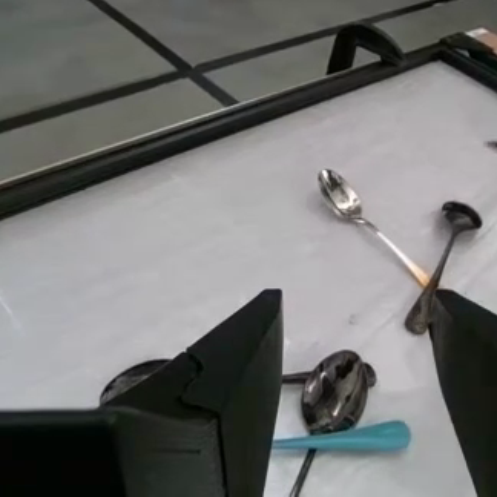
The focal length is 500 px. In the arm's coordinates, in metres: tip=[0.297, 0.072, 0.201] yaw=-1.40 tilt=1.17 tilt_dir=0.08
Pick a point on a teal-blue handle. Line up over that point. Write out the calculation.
Teal-blue handle: at (387, 436)
Spot straight below the gripper: below the picture
Error right in the picture ≈ 0.077 m
Error up in the picture ≈ 0.063 m
Picture right, in the arm's axes = (cos(yaw), sin(yaw)) = (cos(-1.40), sin(-1.40)) = (0.170, -0.985)
Picture up, in the arm's axes = (-sin(yaw), cos(yaw)) = (0.985, 0.170)
Move = error right × picture right + error up × picture up = 0.077 × (0.170, -0.985) + 0.063 × (0.985, 0.170) = (0.075, -0.065) m
New position = tip + move = (0.297, 0.072) + (0.075, -0.065) = (0.372, 0.007) m
Distance to move = √(0.075² + (-0.065)²) = 0.099 m
Lined up before the move (within 0.02 m)? 0.099 ≥ 0.02, so no
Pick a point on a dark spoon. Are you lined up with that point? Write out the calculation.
Dark spoon: at (465, 220)
Spot straight below the gripper: below the picture
Error right in the picture ≈ 0.173 m
Error up in the picture ≈ 0.269 m
Picture right, in the arm's axes = (cos(yaw), sin(yaw)) = (cos(-1.40), sin(-1.40)) = (0.170, -0.985)
Picture up, in the arm's axes = (-sin(yaw), cos(yaw)) = (0.985, 0.170)
Move = error right × picture right + error up × picture up = 0.173 × (0.170, -0.985) + 0.269 × (0.985, 0.170) = (0.294, -0.125) m
New position = tip + move = (0.297, 0.072) + (0.294, -0.125) = (0.591, -0.053) m
Distance to move = √(0.294² + (-0.125)²) = 0.319 m
Lined up (within 0.02 m)? 0.319 ≥ 0.02, so no
